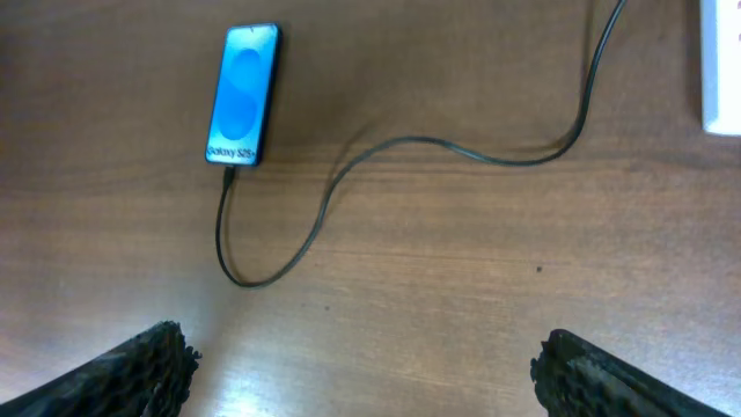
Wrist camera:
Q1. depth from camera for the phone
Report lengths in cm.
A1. 42.0

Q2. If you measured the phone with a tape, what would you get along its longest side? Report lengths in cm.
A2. 16.0

